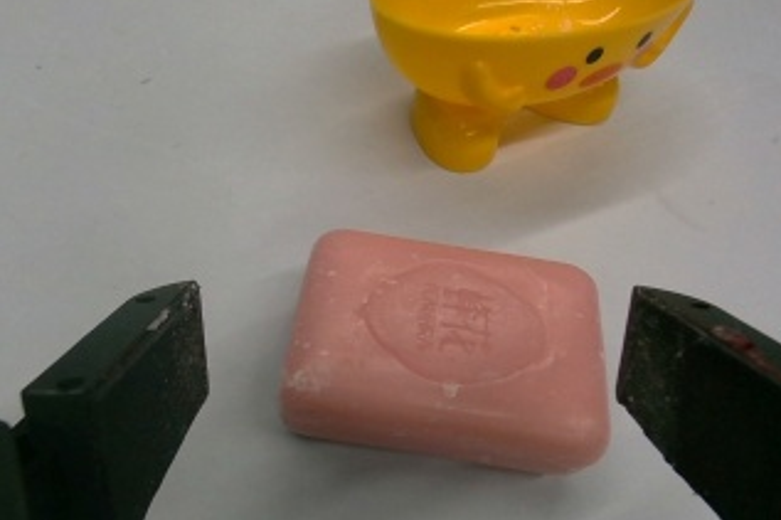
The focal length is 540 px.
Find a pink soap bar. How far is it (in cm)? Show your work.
Location: (444, 358)
Edges: (296, 327), (604, 377)
Size in the image = √((604 - 296)² + (377 - 327)²) = 312 px
Physical size ≈ 7.3 cm
Depth = focal length · physical size / size in the image = 540 · 7.3 / 312 = 12.6 cm
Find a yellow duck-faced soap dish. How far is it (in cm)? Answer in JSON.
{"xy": [503, 50], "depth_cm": 14.8}
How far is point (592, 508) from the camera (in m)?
0.133
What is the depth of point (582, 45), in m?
0.152
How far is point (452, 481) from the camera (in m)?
0.134
